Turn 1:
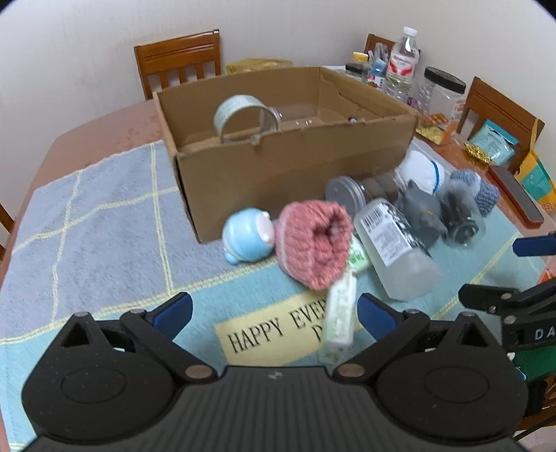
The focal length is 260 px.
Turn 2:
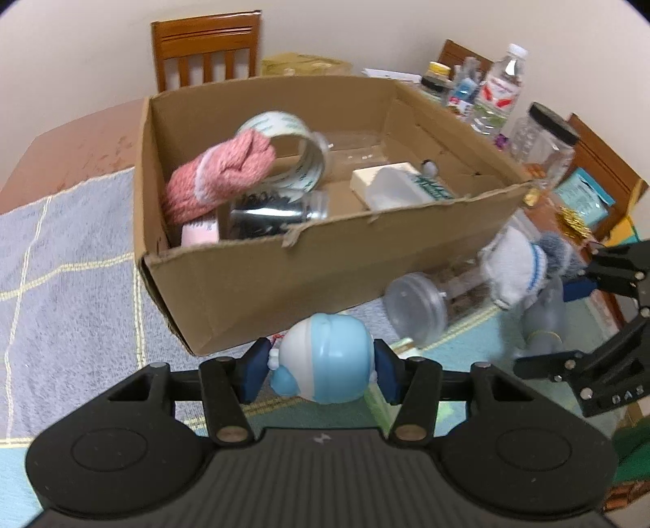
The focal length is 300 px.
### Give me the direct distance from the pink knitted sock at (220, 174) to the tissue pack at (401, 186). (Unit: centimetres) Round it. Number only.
15

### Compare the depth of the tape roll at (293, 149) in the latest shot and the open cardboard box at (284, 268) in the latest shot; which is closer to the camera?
open cardboard box

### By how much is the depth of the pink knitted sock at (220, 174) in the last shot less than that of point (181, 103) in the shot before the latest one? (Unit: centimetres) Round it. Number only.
16

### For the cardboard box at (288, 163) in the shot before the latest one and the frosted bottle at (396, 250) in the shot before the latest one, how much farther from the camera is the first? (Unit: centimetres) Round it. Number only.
4

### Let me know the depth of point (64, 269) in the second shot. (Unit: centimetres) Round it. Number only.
20

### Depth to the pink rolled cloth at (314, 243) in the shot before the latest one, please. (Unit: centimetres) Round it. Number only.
17

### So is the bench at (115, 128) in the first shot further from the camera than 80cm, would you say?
No

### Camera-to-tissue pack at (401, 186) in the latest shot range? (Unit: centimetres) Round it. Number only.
24

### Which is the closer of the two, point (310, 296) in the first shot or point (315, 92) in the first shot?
point (310, 296) in the first shot

